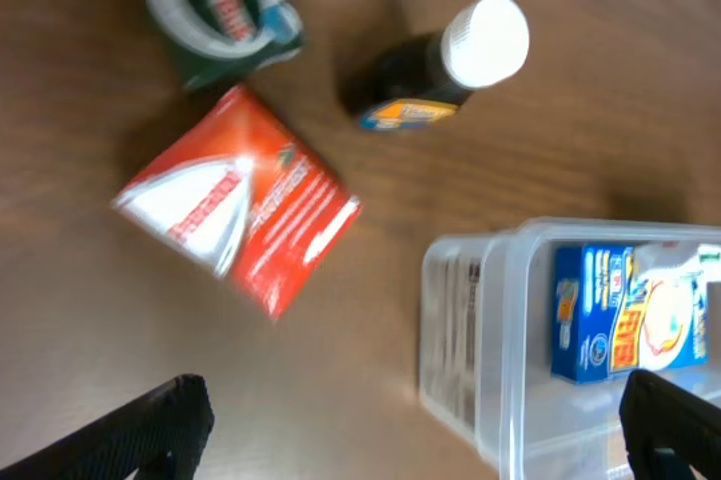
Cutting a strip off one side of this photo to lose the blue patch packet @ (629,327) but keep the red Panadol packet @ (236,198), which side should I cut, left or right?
right

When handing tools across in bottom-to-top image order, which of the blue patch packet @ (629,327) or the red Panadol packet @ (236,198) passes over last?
the red Panadol packet

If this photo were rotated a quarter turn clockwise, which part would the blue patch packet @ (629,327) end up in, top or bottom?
bottom

